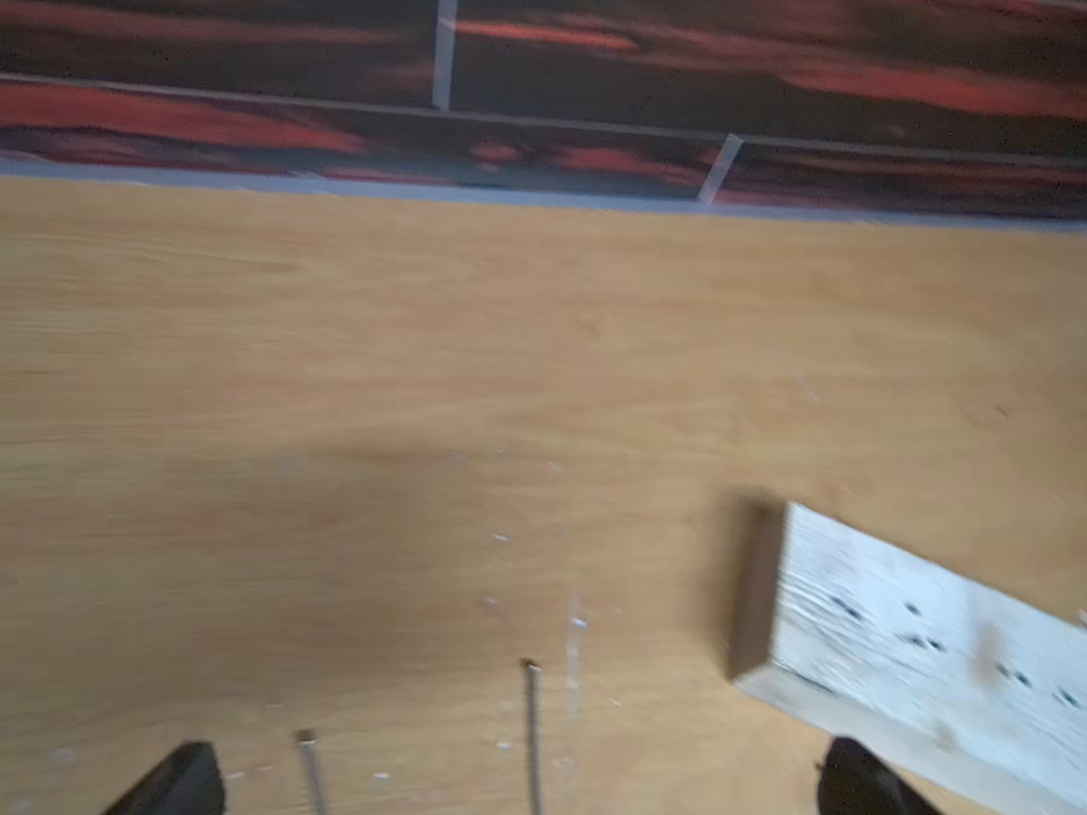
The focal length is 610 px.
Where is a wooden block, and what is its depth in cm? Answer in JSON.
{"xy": [978, 690], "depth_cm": 25.8}
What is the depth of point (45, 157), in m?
0.38
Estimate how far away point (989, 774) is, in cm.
24.9
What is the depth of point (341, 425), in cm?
32.0
